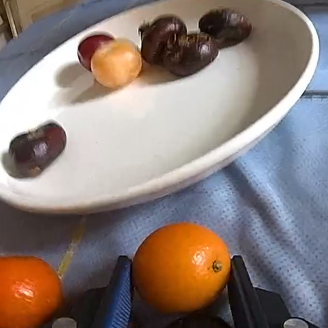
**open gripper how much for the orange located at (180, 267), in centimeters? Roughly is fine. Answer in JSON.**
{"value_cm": 3}

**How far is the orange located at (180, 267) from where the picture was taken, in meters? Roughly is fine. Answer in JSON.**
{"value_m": 0.11}

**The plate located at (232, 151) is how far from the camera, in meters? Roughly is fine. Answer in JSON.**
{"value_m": 0.13}

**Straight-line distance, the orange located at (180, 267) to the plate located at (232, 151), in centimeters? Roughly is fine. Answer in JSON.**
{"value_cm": 5}

